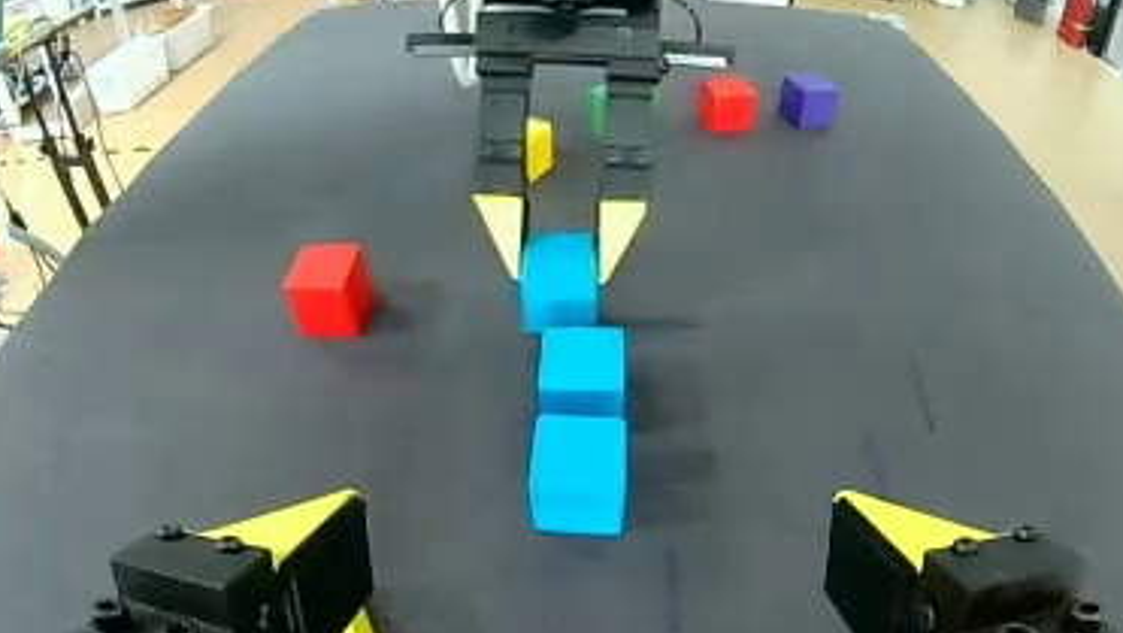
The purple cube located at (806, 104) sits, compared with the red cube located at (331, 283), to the right in the photo.
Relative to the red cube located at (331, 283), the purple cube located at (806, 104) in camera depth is farther.
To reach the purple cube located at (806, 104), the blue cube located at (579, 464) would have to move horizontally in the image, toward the right.
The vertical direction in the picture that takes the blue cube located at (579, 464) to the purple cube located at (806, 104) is up.
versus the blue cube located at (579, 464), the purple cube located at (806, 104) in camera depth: farther
